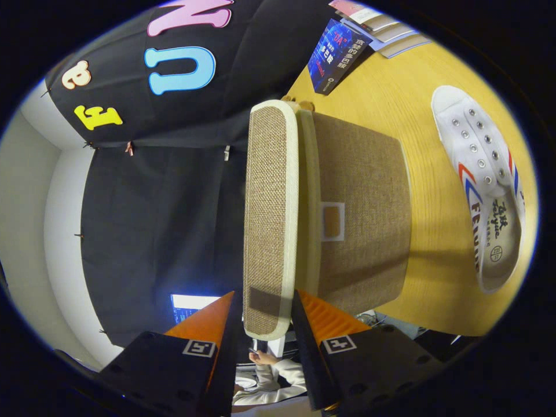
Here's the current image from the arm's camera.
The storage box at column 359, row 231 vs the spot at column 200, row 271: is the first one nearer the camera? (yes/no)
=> Yes
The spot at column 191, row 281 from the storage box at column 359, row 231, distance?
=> 43.3 inches
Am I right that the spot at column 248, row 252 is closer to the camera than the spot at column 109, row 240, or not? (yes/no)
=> Yes
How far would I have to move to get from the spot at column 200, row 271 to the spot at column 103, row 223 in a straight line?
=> 30.1 inches
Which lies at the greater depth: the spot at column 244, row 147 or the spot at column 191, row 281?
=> The spot at column 244, row 147
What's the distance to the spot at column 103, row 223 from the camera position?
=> 33.1 inches
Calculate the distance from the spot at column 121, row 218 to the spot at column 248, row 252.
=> 47.9 inches
